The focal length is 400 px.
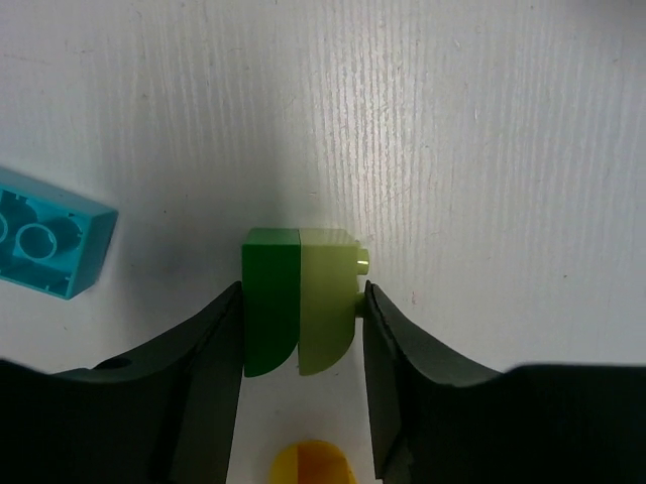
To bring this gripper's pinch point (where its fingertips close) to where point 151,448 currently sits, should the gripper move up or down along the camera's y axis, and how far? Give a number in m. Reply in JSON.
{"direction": "down", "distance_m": 0.016}

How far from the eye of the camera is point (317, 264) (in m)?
0.13

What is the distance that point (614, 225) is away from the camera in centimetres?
16.8

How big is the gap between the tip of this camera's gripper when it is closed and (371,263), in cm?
3.2

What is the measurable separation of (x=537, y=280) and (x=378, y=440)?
0.355 ft

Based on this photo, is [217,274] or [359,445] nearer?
[217,274]

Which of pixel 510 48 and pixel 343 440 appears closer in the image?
pixel 510 48

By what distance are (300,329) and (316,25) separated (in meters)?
0.11

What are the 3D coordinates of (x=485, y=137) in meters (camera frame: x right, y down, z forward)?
(0.064, -0.044, 0.156)

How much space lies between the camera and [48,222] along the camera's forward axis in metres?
0.13

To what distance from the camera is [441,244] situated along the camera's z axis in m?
0.17

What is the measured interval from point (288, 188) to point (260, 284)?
45 millimetres

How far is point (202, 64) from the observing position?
0.14m

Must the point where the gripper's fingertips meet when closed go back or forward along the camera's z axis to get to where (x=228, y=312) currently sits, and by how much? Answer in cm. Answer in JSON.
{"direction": "back", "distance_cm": 3.5}

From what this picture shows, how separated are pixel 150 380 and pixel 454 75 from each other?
14.6 centimetres

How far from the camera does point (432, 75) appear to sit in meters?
0.15

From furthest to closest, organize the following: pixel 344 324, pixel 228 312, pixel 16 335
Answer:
pixel 16 335 → pixel 344 324 → pixel 228 312

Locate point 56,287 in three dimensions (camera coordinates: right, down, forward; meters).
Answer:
(-0.093, 0.014, 0.136)

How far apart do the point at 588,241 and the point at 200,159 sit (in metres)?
0.17

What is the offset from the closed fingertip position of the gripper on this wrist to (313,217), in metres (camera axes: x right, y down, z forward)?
(0.002, -0.029, 0.009)

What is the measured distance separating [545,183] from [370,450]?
141mm

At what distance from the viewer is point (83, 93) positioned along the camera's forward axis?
0.470 ft

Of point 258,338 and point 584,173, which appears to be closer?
point 258,338

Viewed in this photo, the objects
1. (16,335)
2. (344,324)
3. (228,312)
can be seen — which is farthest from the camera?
(16,335)

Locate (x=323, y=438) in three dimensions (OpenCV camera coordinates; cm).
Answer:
(0.0, 8.7, 18.0)

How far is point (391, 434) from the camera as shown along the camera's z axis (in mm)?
86

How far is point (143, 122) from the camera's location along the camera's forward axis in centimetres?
14.7
